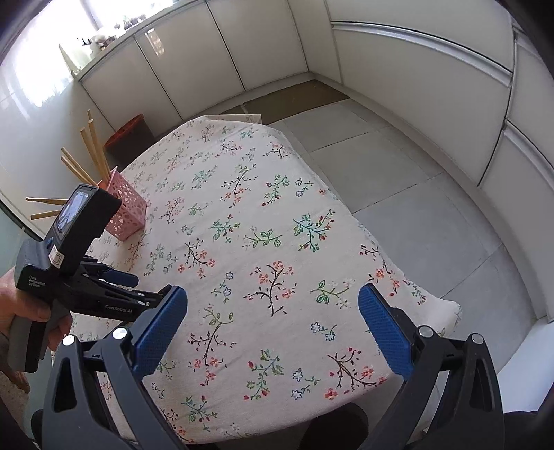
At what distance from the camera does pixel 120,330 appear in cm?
6.1

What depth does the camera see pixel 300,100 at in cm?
96.1

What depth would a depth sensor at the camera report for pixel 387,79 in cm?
50.0

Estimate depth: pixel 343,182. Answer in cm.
59.4

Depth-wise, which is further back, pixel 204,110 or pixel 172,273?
pixel 204,110

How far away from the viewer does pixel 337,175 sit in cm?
61.5

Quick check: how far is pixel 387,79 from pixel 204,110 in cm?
99.6

